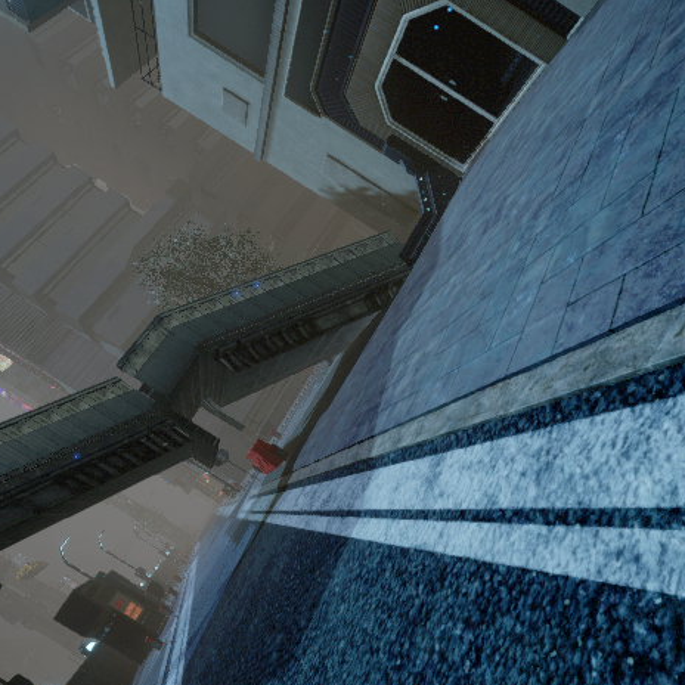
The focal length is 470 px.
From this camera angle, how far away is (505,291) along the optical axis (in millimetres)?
3921

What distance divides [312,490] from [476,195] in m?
5.86

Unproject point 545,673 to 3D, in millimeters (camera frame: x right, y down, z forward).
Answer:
(643, 1052, 1553)

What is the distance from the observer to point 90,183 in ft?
105

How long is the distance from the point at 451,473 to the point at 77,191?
35.9 m

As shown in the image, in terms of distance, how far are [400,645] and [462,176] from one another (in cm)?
1255

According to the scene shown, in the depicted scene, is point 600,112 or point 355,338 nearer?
point 600,112

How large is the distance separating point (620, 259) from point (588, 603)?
5.63ft

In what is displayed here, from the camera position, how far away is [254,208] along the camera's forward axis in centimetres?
3545

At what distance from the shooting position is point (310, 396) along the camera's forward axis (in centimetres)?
1812

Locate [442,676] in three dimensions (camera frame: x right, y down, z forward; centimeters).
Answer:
(41, 138, 200)

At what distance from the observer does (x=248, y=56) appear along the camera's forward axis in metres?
13.5

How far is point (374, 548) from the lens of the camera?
349 centimetres

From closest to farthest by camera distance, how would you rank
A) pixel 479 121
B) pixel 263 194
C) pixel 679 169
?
pixel 679 169, pixel 479 121, pixel 263 194

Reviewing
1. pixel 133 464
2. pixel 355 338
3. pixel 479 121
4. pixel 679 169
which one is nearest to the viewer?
pixel 679 169

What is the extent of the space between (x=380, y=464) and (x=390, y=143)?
10123 mm

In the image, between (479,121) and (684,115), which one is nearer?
(684,115)

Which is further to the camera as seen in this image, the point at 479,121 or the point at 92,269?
the point at 92,269

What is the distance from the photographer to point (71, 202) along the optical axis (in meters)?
31.2

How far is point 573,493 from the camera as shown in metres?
1.90

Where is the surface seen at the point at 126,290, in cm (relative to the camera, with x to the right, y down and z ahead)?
(-1414, -345, 3034)

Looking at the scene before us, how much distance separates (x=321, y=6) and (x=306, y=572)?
40.1 ft

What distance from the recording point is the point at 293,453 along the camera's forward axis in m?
11.9
